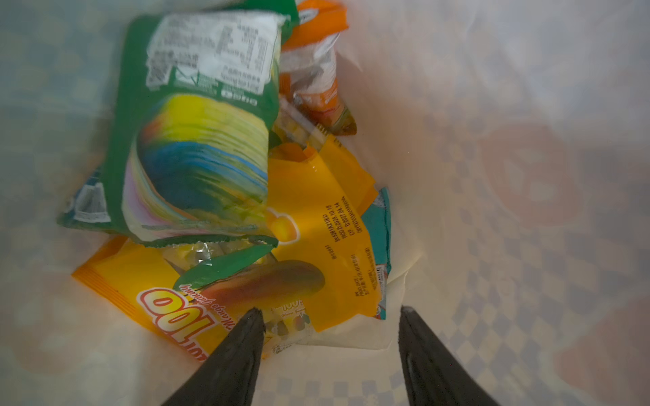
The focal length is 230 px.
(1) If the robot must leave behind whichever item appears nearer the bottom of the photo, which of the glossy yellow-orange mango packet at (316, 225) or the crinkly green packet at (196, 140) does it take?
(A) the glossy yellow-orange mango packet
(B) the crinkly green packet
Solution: B
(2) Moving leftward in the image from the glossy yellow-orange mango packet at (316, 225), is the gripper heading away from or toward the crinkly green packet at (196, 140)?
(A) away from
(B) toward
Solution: B
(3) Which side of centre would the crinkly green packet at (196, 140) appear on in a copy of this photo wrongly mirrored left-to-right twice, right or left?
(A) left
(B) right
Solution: A
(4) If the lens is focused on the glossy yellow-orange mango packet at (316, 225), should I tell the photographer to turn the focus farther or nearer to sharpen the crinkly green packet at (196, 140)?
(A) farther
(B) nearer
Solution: B
